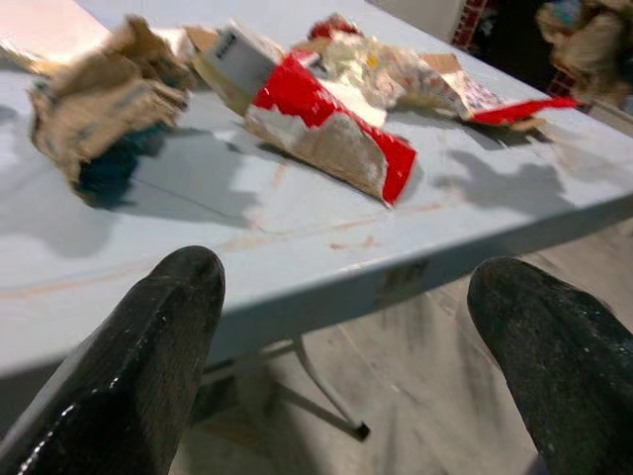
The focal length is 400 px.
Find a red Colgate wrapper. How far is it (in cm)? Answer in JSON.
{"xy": [293, 113], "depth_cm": 25.8}
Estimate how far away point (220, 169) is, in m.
0.24
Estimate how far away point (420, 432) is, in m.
0.93
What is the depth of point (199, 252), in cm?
9.4
